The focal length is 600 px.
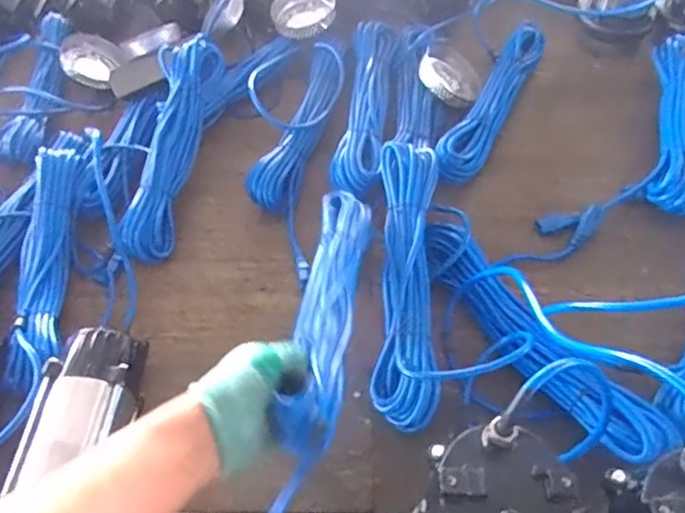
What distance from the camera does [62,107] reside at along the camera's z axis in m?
0.95

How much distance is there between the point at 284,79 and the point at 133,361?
519mm

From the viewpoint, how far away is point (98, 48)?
40.22 inches

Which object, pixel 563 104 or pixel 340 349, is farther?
pixel 563 104

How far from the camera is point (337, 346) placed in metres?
0.56

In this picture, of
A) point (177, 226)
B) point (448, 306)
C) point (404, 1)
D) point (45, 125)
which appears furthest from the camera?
point (404, 1)

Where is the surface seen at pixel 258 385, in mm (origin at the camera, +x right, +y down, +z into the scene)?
(-65, 100, 466)

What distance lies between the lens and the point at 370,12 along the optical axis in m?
1.14

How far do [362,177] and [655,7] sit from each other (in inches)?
23.02

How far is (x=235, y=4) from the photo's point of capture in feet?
3.29

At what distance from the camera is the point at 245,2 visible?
1.01 metres

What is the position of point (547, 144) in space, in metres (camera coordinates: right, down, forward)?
(0.302, -0.165, 0.895)

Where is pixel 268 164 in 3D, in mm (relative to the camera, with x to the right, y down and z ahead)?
(-102, -126, 820)

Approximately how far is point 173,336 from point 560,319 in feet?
1.61

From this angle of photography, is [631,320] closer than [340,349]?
No

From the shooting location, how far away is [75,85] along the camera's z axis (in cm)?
99.5

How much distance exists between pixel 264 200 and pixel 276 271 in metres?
0.10

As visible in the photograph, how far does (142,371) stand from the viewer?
0.67 metres

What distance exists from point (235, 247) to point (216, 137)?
0.642 feet

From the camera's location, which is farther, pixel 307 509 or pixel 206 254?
pixel 206 254

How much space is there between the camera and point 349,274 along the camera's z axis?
64.5 centimetres

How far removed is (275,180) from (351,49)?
0.29m

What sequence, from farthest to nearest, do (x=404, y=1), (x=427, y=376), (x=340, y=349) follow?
(x=404, y=1) → (x=427, y=376) → (x=340, y=349)
